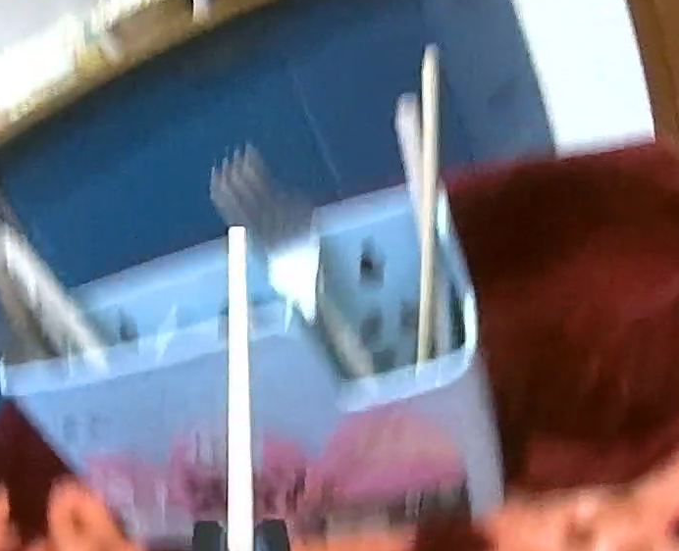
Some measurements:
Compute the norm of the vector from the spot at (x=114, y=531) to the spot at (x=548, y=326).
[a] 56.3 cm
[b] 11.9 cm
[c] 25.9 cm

[c] 25.9 cm

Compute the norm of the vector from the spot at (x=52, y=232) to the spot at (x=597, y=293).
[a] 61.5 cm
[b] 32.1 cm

[a] 61.5 cm

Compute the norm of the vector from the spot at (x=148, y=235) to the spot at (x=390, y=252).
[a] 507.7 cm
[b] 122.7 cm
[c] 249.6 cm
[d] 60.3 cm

[d] 60.3 cm

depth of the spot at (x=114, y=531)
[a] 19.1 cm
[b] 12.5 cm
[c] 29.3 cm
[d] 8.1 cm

[c] 29.3 cm

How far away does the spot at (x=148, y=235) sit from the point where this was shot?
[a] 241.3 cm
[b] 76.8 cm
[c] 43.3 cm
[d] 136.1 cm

[b] 76.8 cm

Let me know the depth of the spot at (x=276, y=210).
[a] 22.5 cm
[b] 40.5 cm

[a] 22.5 cm

